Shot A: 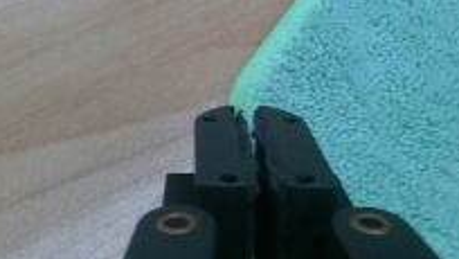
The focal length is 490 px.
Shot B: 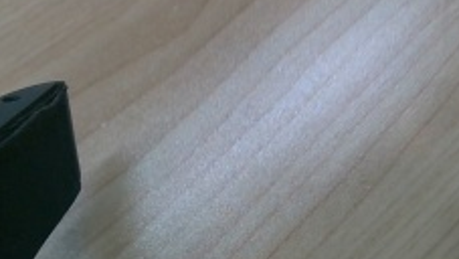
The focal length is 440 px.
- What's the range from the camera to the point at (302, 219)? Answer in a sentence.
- The estimated depth of the point at (302, 219) from the camera is 4.1 in.
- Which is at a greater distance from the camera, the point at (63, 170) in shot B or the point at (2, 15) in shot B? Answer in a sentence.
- Given the point at (63, 170) in shot B and the point at (2, 15) in shot B, the farther one from the lens is the point at (2, 15) in shot B.
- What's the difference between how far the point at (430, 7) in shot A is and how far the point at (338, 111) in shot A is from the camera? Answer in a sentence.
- The depth gap between the point at (338, 111) in shot A and the farther point at (430, 7) in shot A is 1.2 in.
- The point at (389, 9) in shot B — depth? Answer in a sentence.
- The point at (389, 9) in shot B appears at a camera distance of 4.9 in.
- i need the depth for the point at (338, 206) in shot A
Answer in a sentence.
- The point at (338, 206) in shot A has a depth from the camera of 3.1 in.
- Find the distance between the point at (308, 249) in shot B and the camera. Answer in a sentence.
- The camera sees the point at (308, 249) in shot B at a depth of 4.0 in.
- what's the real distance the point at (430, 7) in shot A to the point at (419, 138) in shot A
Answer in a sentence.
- The direct distance between the point at (430, 7) in shot A and the point at (419, 138) in shot A works out to 2.0 in.
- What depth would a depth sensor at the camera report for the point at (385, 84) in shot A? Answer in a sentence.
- The picture puts the point at (385, 84) in shot A at a depth of 4.8 in.
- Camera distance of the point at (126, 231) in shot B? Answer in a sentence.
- The z-distance from the camera to the point at (126, 231) in shot B is 4.2 in.
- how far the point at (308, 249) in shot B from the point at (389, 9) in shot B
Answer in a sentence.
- The vector from the point at (308, 249) in shot B to the point at (389, 9) in shot B has a length of 2.9 in.
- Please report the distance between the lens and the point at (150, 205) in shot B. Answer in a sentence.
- The depth at the point at (150, 205) in shot B is 4.3 in.
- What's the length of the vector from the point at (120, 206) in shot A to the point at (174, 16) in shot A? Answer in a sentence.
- Between the point at (120, 206) in shot A and the point at (174, 16) in shot A, the distance is 2.2 in.
